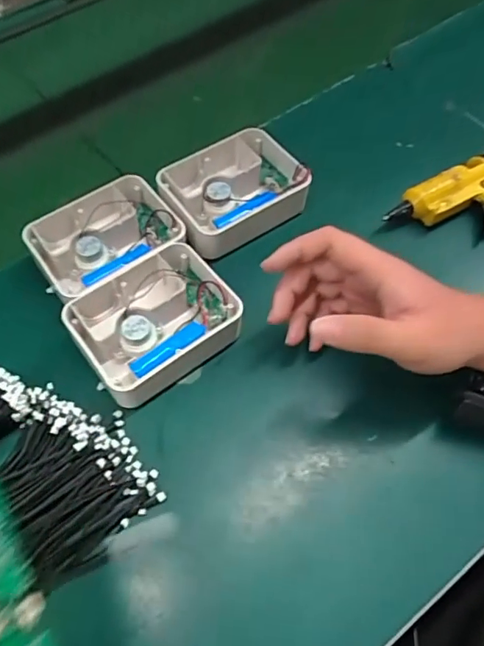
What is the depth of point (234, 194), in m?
0.488
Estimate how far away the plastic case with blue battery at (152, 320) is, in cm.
43.4
